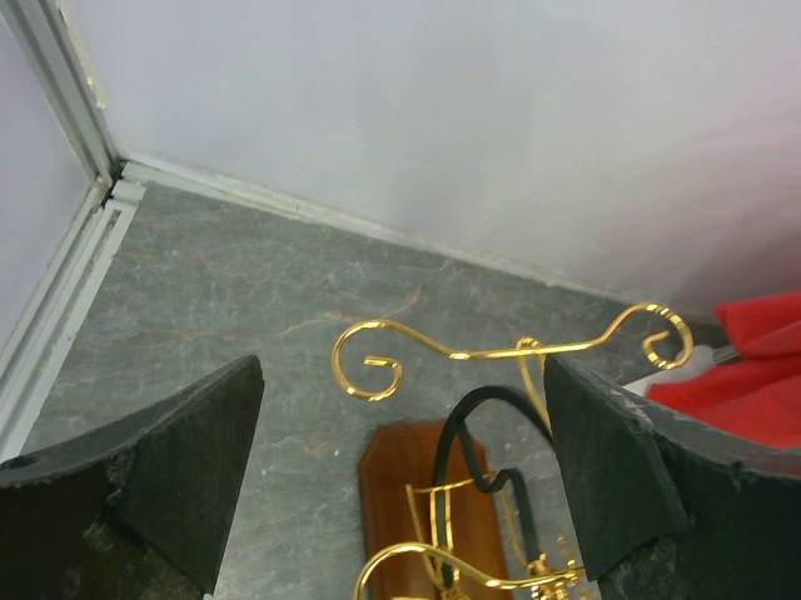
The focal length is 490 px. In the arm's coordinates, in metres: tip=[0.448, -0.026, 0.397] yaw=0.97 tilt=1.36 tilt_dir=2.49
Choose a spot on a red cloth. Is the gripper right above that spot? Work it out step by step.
Red cloth: pixel (749, 399)
Going straight down, the gripper lands at: (309, 492)
Offset right in the image ≈ 0.380 m
Offset up in the image ≈ 0.069 m
Image right, in the arm's axes = (cos(yaw), sin(yaw)) = (cos(0.97), sin(0.97)) = (0.565, 0.825)
Image up, in the arm's axes = (-sin(yaw), cos(yaw)) = (-0.825, 0.565)
Move = offset right * image right + offset up * image up = 0.380 * (0.565, 0.825) + 0.069 * (-0.825, 0.565) = (0.158, 0.352) m
New position = tip + move = (0.448, -0.026) + (0.158, 0.352) = (0.606, 0.326) m
Distance to move = sqrt(0.158^2 + 0.352^2) = 0.386 m
Lined up (within 0.02 m)? 0.386 >= 0.02, so no
